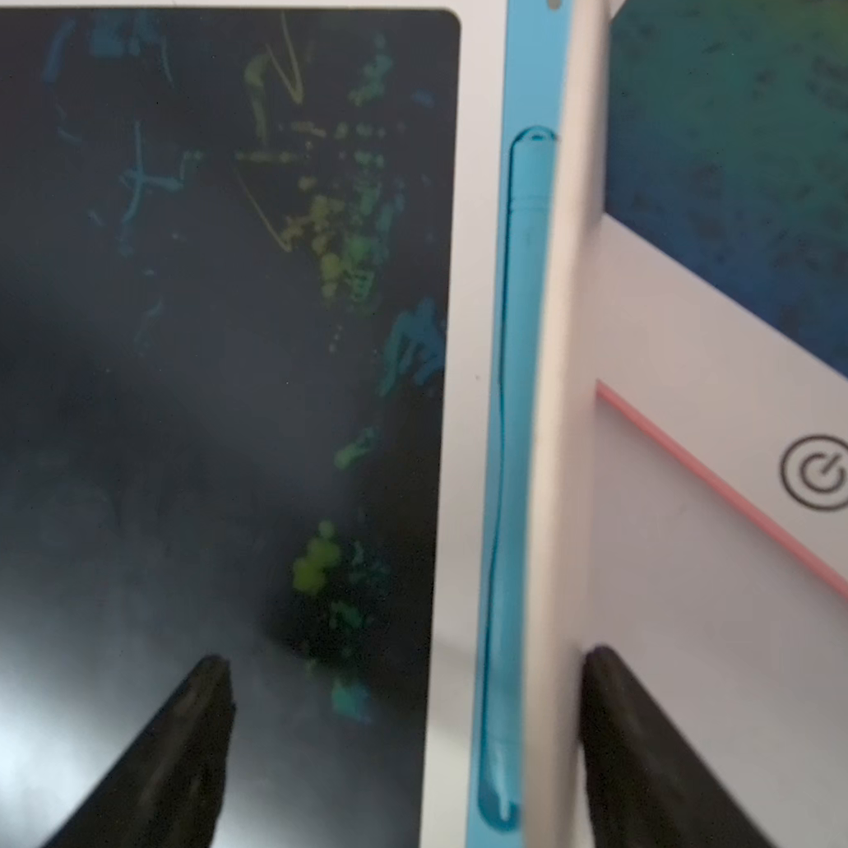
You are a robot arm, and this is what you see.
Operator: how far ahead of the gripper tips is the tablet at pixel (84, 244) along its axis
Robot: 0.046 m
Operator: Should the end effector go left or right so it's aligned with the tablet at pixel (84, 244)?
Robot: left
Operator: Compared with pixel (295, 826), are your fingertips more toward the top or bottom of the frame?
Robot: top
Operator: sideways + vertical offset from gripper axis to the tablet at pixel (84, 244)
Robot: left: 0.062 m, up: 0.062 m
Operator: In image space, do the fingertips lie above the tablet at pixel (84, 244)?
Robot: no
